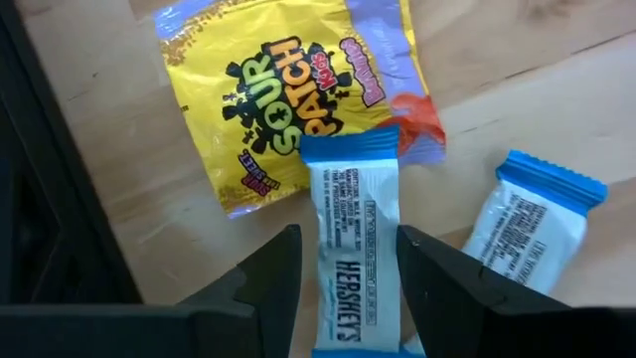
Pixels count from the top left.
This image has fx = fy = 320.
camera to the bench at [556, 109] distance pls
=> Approximately 4.2 inches.
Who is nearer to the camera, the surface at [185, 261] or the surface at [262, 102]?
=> The surface at [262, 102].
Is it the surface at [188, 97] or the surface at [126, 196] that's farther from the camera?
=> The surface at [126, 196].
